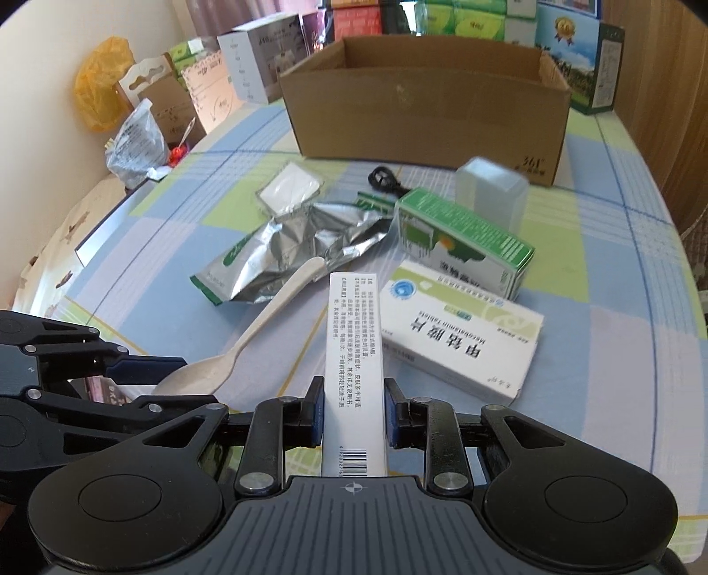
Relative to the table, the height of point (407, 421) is 0.124 m.
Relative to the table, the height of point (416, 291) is 0.024 m.
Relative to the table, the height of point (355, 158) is 0.000 m.
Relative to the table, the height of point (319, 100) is 0.090 m.
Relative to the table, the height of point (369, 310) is 0.102 m.
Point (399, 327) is 0.024 m above the table.
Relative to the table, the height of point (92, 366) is 0.110 m.
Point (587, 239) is 0.000 m above the table.
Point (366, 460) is 0.102 m above the table.
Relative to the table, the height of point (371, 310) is 0.102 m.
